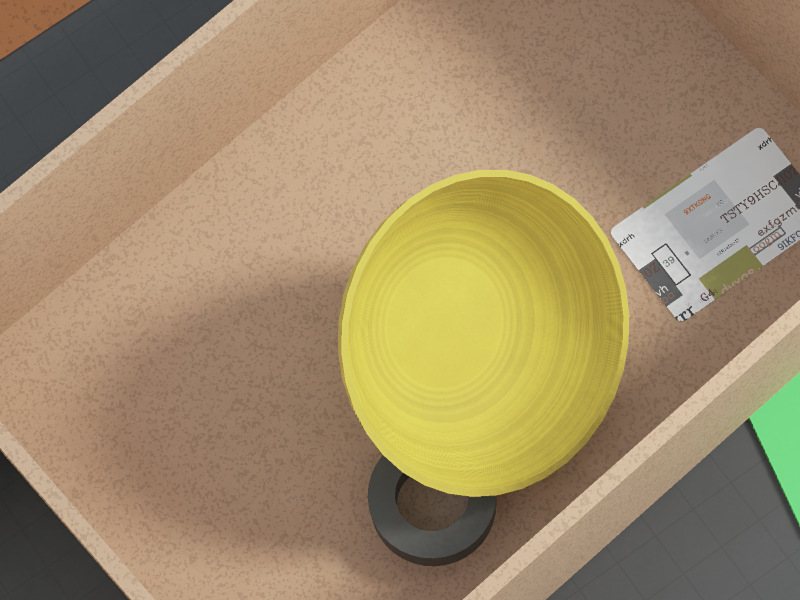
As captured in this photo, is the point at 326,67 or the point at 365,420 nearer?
the point at 365,420

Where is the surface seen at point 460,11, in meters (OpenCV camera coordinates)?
(0.028, -0.134, 1.236)

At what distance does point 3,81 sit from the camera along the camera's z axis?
4.076 ft

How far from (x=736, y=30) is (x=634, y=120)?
0.06m

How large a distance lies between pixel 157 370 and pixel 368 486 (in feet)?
0.37

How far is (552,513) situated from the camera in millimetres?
1168

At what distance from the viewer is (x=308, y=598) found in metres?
1.16

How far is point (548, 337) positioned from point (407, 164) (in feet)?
0.36

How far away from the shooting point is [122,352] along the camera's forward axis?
3.927 feet

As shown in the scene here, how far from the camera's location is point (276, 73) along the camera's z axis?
1197 mm

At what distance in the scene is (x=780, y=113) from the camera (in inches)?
47.82

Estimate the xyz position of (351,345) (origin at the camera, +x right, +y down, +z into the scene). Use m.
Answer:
(-0.021, 0.019, 1.125)

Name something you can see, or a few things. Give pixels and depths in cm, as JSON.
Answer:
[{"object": "bowl", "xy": [484, 332], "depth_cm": 116.9}]

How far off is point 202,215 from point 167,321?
0.171 feet

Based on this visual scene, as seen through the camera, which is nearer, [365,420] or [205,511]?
[365,420]

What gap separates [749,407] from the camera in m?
1.15

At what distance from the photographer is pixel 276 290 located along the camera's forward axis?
1202 mm
